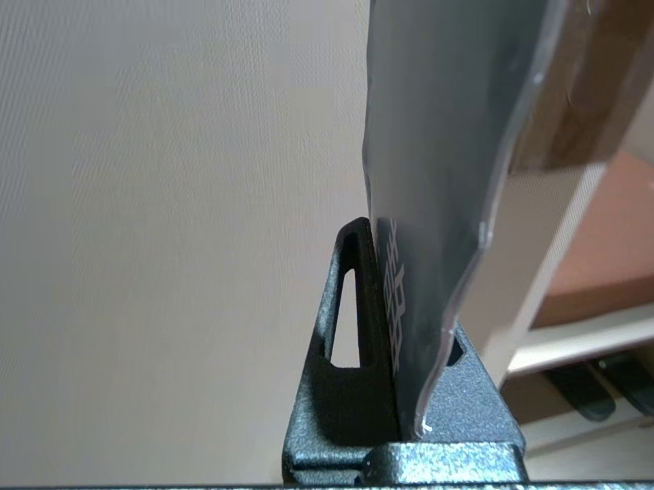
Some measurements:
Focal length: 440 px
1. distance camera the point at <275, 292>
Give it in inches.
10.2
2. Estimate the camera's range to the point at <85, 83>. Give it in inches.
6.5
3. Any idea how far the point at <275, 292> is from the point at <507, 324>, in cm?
20.9
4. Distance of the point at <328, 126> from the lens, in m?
0.205
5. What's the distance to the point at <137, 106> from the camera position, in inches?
6.9
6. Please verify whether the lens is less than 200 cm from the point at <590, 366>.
yes
